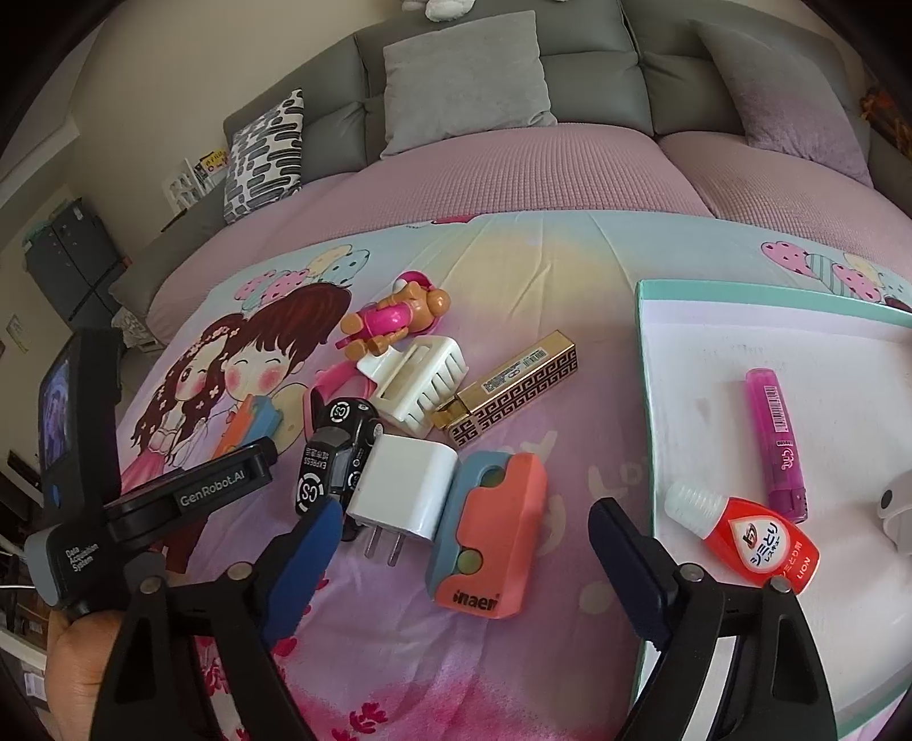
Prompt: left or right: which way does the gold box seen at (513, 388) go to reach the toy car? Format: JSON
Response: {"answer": "left"}

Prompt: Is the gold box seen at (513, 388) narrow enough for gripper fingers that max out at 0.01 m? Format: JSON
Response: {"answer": false}

